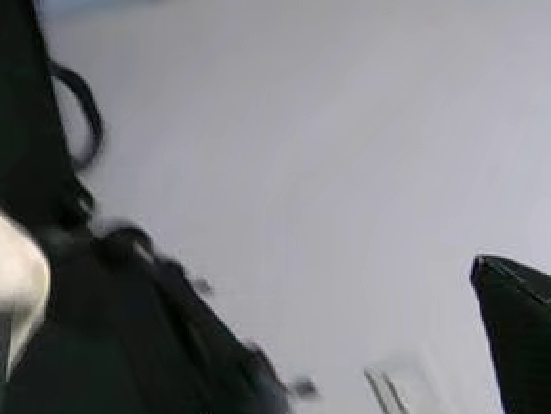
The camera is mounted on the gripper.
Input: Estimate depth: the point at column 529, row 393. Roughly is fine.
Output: Roughly 10 cm from the viewpoint.
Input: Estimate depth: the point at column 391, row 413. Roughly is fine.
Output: Roughly 98 cm from the viewpoint.
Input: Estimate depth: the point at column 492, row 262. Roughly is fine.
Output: Roughly 11 cm from the viewpoint.
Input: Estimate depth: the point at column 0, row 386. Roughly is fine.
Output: Roughly 9 cm from the viewpoint.
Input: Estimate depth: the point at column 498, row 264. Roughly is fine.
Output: Roughly 11 cm from the viewpoint.
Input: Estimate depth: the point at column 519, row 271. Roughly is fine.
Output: Roughly 11 cm from the viewpoint.
